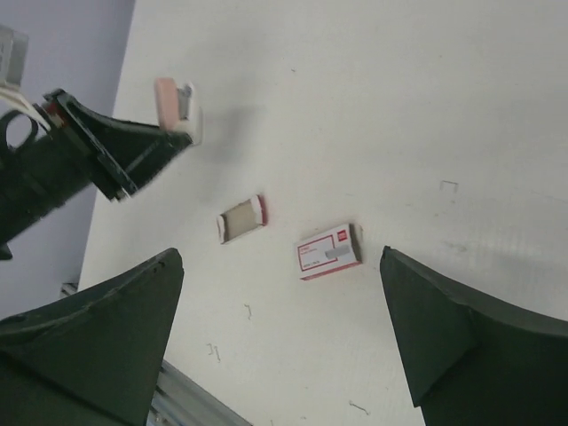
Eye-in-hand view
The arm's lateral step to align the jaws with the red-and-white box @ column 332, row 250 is 46 mm to the right.
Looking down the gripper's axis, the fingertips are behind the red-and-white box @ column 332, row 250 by 103 mm.
